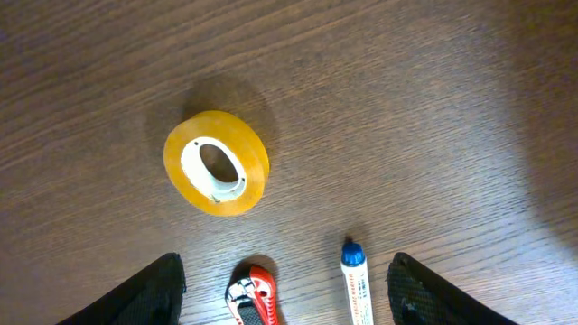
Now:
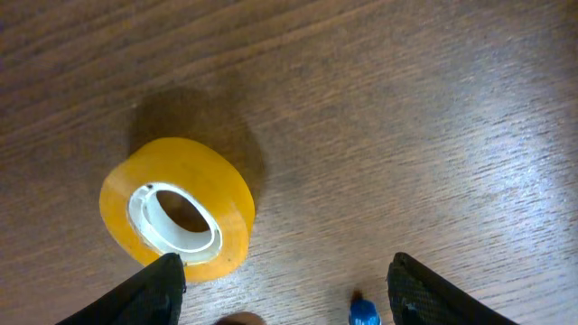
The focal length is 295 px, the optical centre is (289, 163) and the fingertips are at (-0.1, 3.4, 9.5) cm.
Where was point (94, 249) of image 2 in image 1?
[149, 198]
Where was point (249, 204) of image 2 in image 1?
[265, 161]
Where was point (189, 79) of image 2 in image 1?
[225, 69]
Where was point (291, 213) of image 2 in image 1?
[295, 168]
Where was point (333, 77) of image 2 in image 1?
[323, 66]
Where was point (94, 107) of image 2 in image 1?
[161, 90]
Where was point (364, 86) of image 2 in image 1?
[345, 72]
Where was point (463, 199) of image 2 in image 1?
[424, 158]
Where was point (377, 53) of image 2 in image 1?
[353, 49]
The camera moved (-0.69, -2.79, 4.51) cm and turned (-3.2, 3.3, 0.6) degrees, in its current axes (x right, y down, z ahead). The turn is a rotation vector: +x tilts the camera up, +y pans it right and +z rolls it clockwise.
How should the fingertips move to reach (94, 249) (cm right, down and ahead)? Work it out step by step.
Match in image 1: (149, 198)
Lens distortion: small
With the camera's turn undone = (149, 198) rotated by (3.2, -3.3, -0.6) degrees = (129, 184)
Shift in y = 184 − 249 = -65 px
Pixels from centre = 184 − 163 = 21 px
Depth = (focal length × move down − pixels from centre × move ahead) / shift = (295 × (-2.79) − 21 × 4.51) / (-65) = (-823.05 − 94.71) / (-65) = -917.76 / (-65) = 14.1 cm
Right of the camera ≈ -9.5 cm
Down from the camera ≈ 4.2 cm
Offset = (right, down, depth) − fingertips = (-9.5, 4.2, 14.1) − (-0.1, 3.4, 9.5) = (-9.4, 0.8, 4.6) cm
Would closing now pinch that exact spot? no
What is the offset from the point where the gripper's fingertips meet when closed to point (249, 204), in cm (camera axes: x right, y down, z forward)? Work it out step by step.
Match in image 1: (265, 161)
Lens distortion: small
With the camera's turn undone = (265, 161) rotated by (3.2, -3.3, -0.6) degrees = (248, 145)
Shift in y = 145 − 204 = -59 px
Pixels from centre = 145 − 163 = -18 px
Depth = (focal length × move down − pixels from centre × move ahead) / shift = (295 × (-2.79) − (-18) × 4.51) / (-59) = (-823.05 − (-81.18)) / (-59) = -741.87 / (-59) = 12.6 cm
Right of the camera = (x − centre x) × depth / focal length = (249 − 289) × 12.6 / 295 = -1.7 cm
Down from the camera = (y − centre y) × depth / focal length = (204 − 163) × 12.6 / 295 = 1.8 cm
Offset = (right, down, depth) − fingertips = (-1.7, 1.8, 12.6) − (-0.1, 3.4, 9.5) = (-1.6, -1.6, 3.1) cm
Would closing now pinch that exact spot? no
